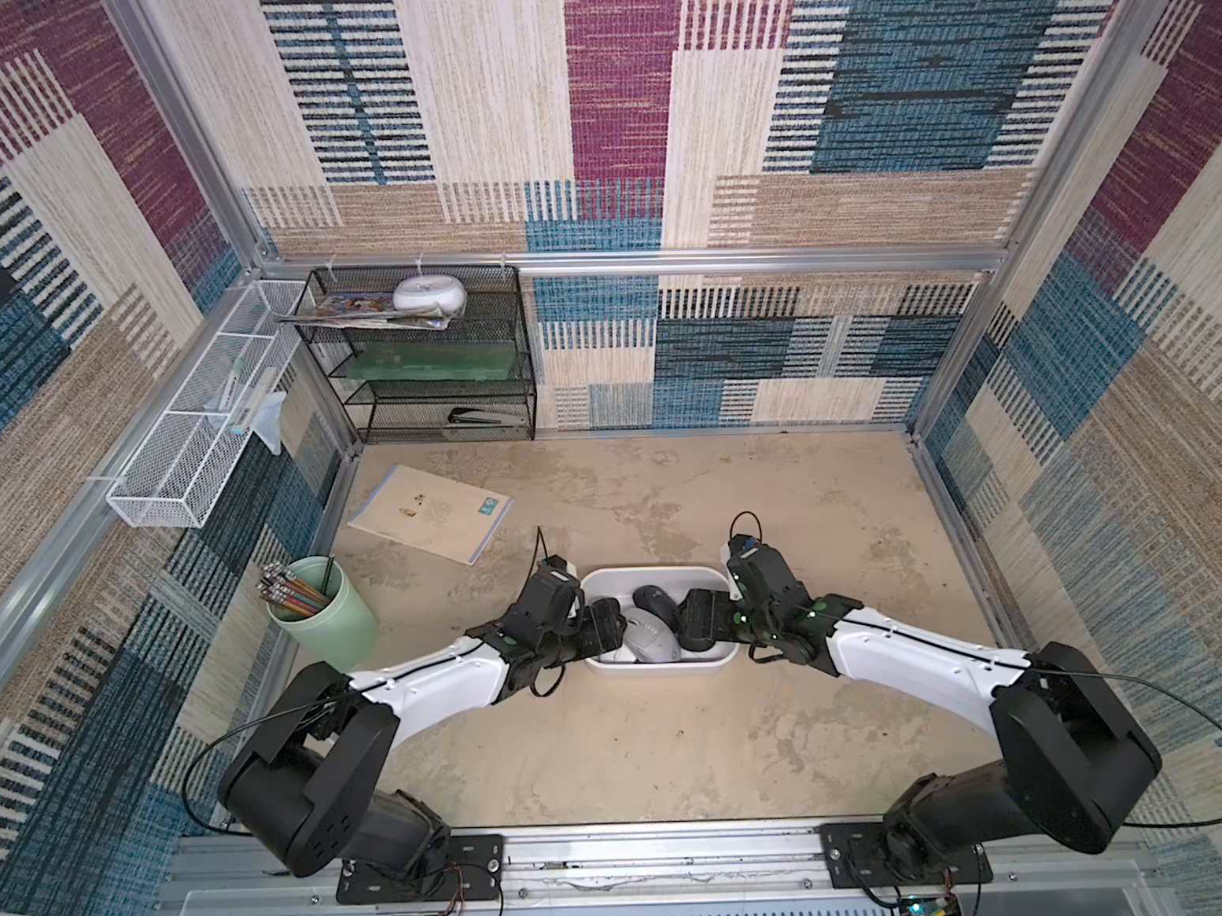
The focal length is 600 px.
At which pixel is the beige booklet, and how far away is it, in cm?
(440, 516), 109.7 cm
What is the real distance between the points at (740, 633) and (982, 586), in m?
0.560
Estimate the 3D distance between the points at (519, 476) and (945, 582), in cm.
78.3
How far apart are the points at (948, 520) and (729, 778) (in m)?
0.656
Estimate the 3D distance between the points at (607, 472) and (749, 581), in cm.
51.2
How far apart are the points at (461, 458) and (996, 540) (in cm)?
100.0
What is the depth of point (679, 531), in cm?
107.7
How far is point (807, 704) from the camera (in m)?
0.880
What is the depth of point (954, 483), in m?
1.160
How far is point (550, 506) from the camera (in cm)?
112.2
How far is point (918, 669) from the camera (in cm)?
53.3
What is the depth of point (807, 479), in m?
1.162
